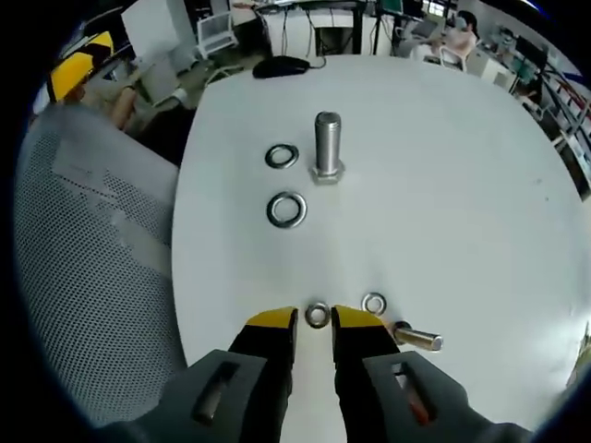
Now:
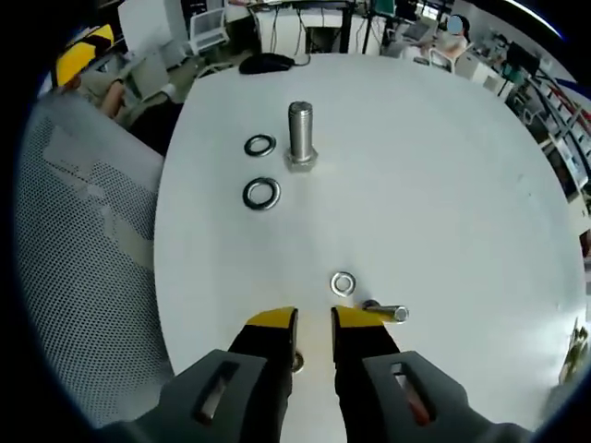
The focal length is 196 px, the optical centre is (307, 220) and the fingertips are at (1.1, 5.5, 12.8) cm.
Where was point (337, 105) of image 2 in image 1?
[359, 111]
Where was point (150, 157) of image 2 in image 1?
[164, 167]
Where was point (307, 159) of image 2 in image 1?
[334, 172]
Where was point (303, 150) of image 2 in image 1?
[330, 164]
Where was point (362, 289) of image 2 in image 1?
[393, 310]
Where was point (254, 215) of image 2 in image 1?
[279, 233]
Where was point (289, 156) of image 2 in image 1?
[315, 169]
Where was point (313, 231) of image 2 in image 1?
[342, 250]
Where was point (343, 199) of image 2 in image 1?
[371, 215]
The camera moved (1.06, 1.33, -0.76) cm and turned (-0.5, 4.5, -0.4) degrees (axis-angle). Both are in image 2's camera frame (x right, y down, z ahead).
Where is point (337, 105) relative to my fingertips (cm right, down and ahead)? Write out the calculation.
In image 1: (359, 111)
Lens distortion: too large to triangulate
Estimated depth: about 23.8 cm
Right of the camera: about 4.2 cm
Down from the camera: about -16.1 cm
From the fingertips = (right, down, depth) - fingertips = (4.2, -16.1, 23.8) - (1.1, 5.5, 12.8) = (3.1, -21.6, 11.0) cm
Between the fingers? no
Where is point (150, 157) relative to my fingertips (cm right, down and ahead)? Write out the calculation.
In image 1: (164, 167)
Lens distortion: too large to triangulate
Estimated depth: about 18.7 cm
Right of the camera: about -20.7 cm
Down from the camera: about -8.4 cm
From the fingertips = (right, down, depth) - fingertips = (-20.7, -8.4, 18.7) - (1.1, 5.5, 12.8) = (-21.8, -13.9, 5.9) cm
Between the fingers? no
